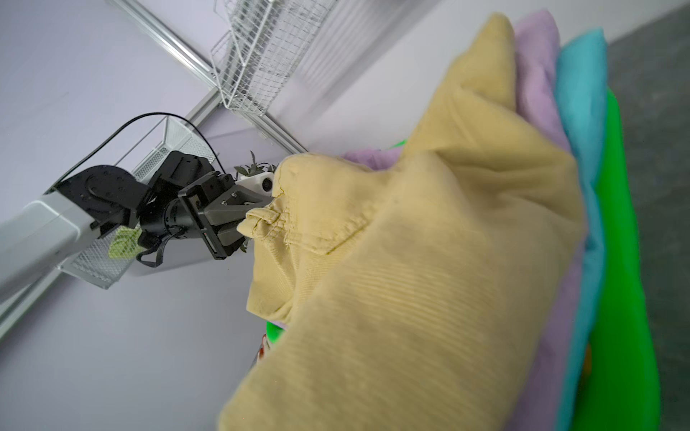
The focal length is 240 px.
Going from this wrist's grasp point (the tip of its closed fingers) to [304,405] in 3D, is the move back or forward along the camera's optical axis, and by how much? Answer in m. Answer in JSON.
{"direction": "back", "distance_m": 0.039}

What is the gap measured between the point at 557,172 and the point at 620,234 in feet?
0.12

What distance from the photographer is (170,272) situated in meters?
0.51

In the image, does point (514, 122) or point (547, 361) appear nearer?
point (547, 361)

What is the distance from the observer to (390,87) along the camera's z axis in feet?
1.50

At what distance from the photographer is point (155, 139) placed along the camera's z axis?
0.55 metres

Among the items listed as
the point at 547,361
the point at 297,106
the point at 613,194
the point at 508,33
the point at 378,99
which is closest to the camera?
the point at 547,361

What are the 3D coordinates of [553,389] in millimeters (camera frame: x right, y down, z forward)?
(71, 56, 81)

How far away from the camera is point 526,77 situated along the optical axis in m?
0.14

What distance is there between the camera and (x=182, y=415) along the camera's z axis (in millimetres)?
479

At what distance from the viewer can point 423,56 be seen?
39.4 centimetres

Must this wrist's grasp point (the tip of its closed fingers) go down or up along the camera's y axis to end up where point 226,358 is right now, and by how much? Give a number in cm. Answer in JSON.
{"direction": "down", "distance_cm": 25.3}

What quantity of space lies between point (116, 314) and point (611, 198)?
67.5 centimetres

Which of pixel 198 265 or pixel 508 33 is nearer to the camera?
pixel 508 33

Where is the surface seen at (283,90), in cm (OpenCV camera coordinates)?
(-14.5, -27.5, 58.4)

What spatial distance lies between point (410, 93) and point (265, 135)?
1.365ft

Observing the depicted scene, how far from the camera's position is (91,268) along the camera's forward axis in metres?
0.34

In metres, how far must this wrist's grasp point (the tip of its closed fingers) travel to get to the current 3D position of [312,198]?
0.10

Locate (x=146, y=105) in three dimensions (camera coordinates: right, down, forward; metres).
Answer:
(-0.450, -0.229, 0.551)

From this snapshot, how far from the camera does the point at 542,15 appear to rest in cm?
15.7

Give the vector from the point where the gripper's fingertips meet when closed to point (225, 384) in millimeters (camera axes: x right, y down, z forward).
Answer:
(-257, 299, 431)

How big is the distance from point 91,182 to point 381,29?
44.2cm

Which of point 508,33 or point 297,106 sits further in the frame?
point 297,106

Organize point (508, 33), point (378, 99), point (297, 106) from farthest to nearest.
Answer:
1. point (297, 106)
2. point (378, 99)
3. point (508, 33)

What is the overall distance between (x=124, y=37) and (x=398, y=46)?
0.62 metres

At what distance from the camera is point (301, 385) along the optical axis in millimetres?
59

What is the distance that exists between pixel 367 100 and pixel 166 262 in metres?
0.53
